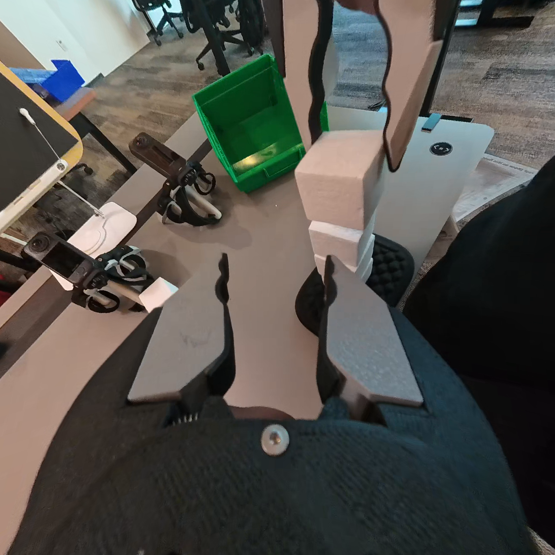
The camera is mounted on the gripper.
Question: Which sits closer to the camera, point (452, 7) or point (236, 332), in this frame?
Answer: point (452, 7)

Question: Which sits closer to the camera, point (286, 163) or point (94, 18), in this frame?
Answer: point (286, 163)

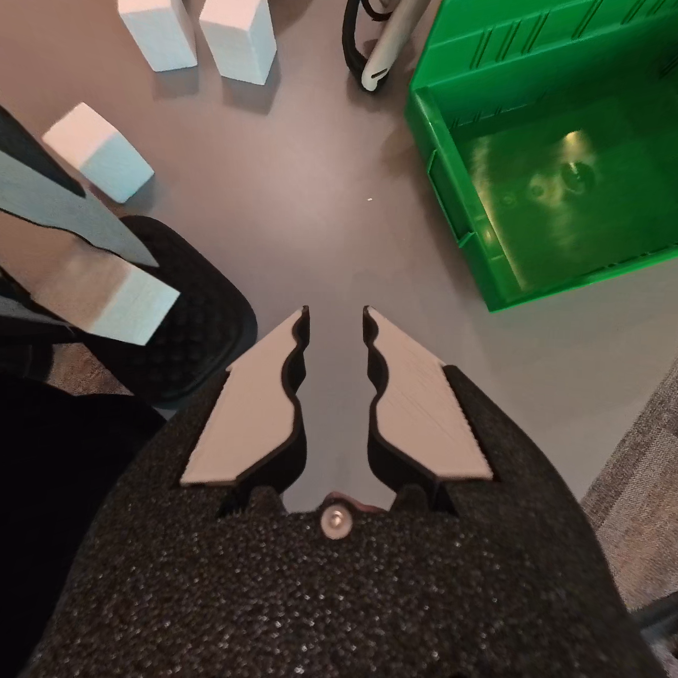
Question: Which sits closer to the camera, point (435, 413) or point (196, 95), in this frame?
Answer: point (435, 413)

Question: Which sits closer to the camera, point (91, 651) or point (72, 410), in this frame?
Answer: point (91, 651)

